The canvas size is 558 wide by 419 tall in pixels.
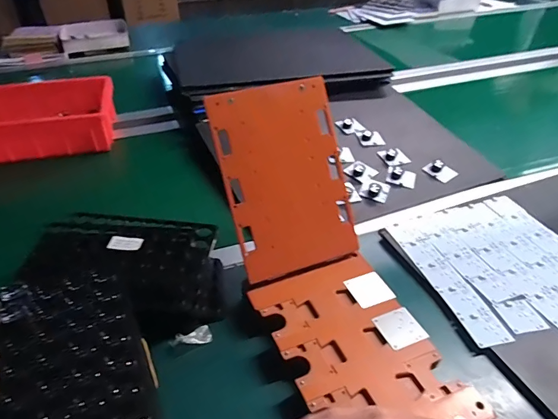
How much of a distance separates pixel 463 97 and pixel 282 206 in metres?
1.239

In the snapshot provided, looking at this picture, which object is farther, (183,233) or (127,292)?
(183,233)

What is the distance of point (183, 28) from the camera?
7.407 ft

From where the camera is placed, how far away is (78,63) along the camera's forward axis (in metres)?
1.142

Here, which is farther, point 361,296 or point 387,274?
point 387,274

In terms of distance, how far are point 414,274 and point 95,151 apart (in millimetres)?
641

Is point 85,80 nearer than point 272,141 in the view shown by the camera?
No

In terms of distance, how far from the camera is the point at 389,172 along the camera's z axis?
73.2 centimetres

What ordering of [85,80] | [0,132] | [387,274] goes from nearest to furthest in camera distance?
[387,274] < [0,132] < [85,80]

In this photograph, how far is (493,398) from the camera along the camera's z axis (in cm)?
43.7

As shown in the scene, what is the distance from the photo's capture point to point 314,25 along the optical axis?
1728mm

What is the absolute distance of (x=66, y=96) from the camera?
86.7cm

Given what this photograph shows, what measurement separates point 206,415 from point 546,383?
363mm

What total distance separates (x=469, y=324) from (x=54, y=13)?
261.4 cm

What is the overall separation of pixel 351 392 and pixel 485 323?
0.205m

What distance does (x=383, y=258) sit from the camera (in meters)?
0.608

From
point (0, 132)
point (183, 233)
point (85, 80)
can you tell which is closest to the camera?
point (183, 233)

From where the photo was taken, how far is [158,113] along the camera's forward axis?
92.4cm

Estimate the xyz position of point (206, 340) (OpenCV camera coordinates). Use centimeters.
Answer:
(-8.9, 16.0, 46.6)

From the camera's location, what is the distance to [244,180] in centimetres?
48.2

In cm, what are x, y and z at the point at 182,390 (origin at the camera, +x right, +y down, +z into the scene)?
(-10.6, 19.7, 41.1)

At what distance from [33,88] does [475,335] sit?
0.953 m

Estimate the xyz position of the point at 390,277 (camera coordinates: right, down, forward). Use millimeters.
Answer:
(163, 102, 591)
